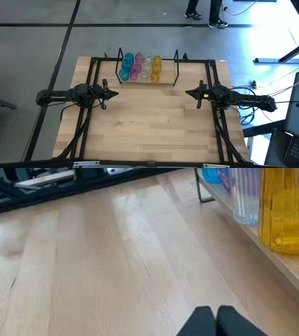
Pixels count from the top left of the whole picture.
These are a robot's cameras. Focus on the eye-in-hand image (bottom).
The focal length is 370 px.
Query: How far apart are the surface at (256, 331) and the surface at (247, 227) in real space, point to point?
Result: 315 millimetres
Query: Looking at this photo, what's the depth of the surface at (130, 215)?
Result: 586 millimetres
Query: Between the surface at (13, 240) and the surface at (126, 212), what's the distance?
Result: 185 millimetres
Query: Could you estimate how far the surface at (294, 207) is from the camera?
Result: 302 millimetres
